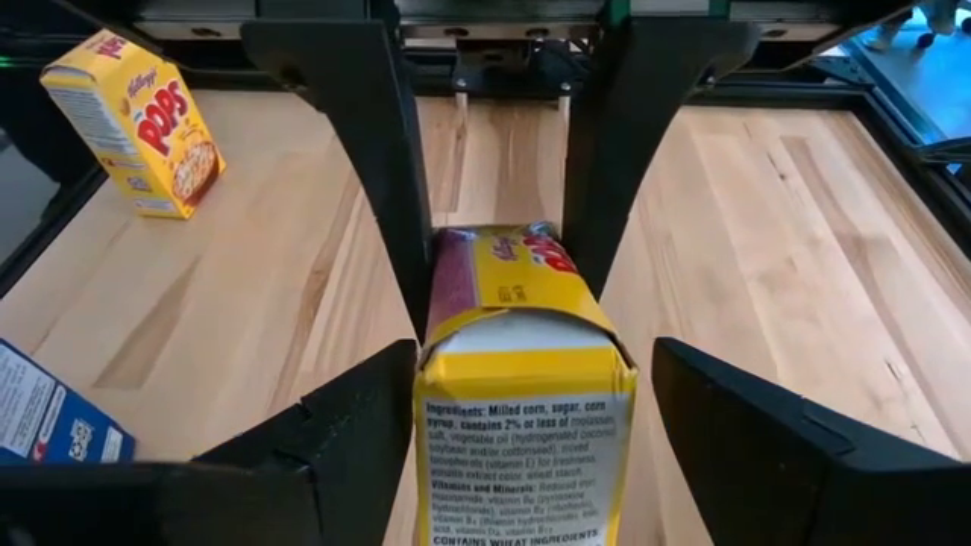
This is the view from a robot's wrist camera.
Q1. How far left/right must the TCP travel to sit in line with the blue box at <55, 429>? In m, please.
A1. 0.211 m left

Q2. How far left/right must the TCP travel to sit in line with the yellow cereal box at <116, 88>? In m, please.
A2. 0.264 m left

Q3. Along the line the hand is pointing, how far ahead of the fingertips does the yellow cereal box at <116, 88> lie? In m, please.
A3. 0.251 m

Q4. Gripper vs the yellow cereal box at <116, 88> in the camera picture: move up or move down to point straight at it?
A4. up

